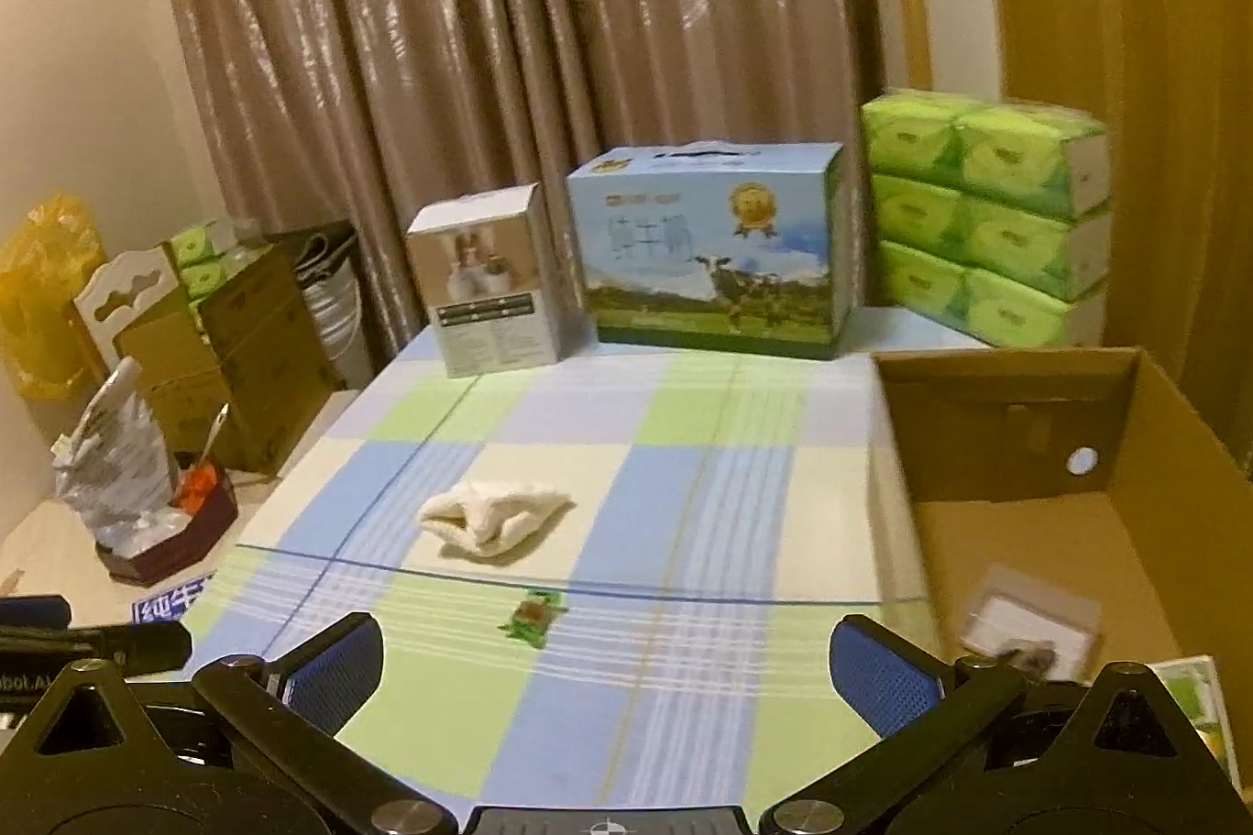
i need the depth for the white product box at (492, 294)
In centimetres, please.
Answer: In camera coordinates, the white product box at (492, 294) has a depth of 71.6 cm.
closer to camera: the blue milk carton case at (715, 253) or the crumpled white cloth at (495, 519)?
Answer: Checking the blue milk carton case at (715, 253) against the crumpled white cloth at (495, 519), the one with less depth is the crumpled white cloth.
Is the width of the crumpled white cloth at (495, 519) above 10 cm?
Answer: No
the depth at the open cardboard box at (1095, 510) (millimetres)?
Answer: Along the camera's viewing axis, the open cardboard box at (1095, 510) is 428 mm out.
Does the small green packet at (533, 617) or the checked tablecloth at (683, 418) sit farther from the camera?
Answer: From the camera's viewpoint, the farther of the small green packet at (533, 617) and the checked tablecloth at (683, 418) is the checked tablecloth.
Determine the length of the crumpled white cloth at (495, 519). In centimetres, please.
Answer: In the real world, the longest dimension of the crumpled white cloth at (495, 519) is about 9.9 cm.
